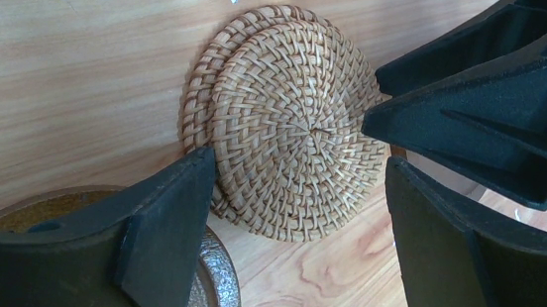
> Report fingertip-to-stacked coasters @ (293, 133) range. I need it in m.
0.022 m
